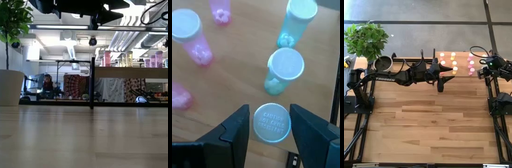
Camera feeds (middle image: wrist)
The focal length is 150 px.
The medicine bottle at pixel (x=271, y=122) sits 10 centimeters from the camera.
